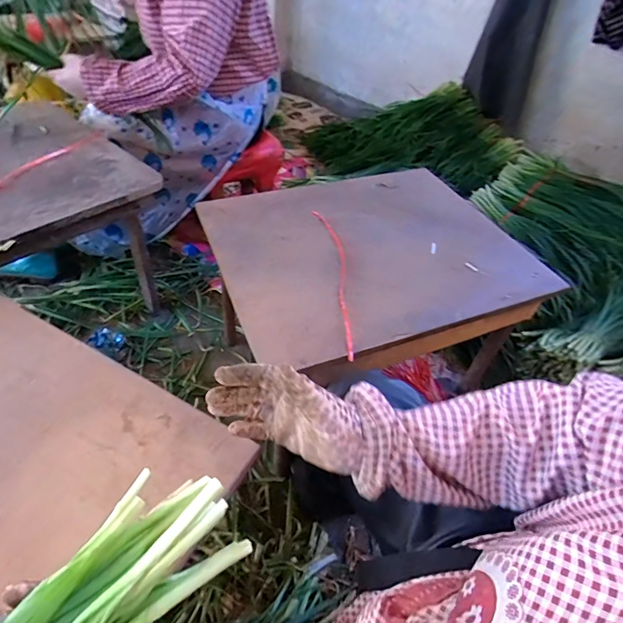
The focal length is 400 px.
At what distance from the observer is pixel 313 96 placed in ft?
7.390

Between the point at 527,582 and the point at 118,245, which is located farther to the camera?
the point at 118,245

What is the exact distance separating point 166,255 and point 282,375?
1087 mm

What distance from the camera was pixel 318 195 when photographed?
887mm

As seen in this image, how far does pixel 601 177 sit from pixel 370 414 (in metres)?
1.664

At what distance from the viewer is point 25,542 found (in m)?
0.429

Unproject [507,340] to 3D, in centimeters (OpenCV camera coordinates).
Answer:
(49.4, 7.4, 101.1)

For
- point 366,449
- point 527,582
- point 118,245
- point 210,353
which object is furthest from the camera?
point 118,245

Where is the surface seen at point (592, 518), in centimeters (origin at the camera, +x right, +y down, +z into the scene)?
(19.7, 14.5, 28.1)

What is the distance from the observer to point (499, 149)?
60.68 inches

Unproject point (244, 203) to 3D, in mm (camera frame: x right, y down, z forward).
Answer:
(-141, -227, 846)

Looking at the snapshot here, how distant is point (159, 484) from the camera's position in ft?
1.607

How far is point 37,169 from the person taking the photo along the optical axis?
83.2cm

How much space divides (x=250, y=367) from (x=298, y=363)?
0.218 m

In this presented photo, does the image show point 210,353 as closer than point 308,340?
No

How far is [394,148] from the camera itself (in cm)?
150.1

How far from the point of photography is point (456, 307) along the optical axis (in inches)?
26.57

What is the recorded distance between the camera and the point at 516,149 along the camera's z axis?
1543mm

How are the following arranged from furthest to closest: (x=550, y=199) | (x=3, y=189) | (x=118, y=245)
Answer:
(x=550, y=199) → (x=118, y=245) → (x=3, y=189)

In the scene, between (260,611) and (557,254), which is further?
(557,254)

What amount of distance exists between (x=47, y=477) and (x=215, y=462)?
194 mm

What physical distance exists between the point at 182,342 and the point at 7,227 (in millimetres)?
481

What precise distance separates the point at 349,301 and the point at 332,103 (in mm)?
1925
